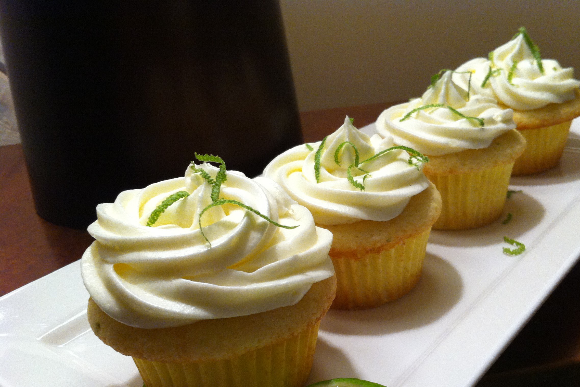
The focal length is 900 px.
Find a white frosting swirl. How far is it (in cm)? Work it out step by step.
Location: (197, 266)
Edges: (82, 263), (332, 241)
Size in pixels = sqrt((332 - 82)**2 + (263 - 241)**2) = 251 px
Physical size ~ 7.0 cm
Depth = focal length * physical size / size in pixels = 900 * 7.0 / 251 = 25.1 cm
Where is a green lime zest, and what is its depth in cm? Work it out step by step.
Location: (242, 206)
Edges: (200, 212), (298, 226)
Size in pixels = sqrt((298 - 200)**2 + (226 - 212)**2) = 99 px
Physical size ~ 2.8 cm
Depth = focal length * physical size / size in pixels = 900 * 2.8 / 99 = 25.5 cm
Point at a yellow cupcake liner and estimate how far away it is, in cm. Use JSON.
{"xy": [232, 380], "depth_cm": 26.5}
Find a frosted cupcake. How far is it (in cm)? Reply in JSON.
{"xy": [211, 289], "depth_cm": 24.5}
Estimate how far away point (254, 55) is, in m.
0.360
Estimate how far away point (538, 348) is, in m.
0.296
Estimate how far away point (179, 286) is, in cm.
24.6
